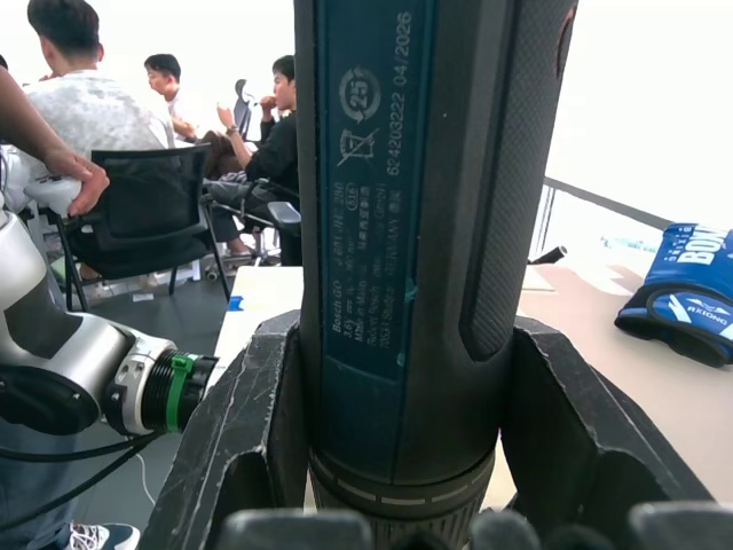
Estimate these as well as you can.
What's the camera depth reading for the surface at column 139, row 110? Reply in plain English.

In this image, the depth of the surface at column 139, row 110 is roughly 55.5 in.

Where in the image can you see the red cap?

I can't see the red cap here.

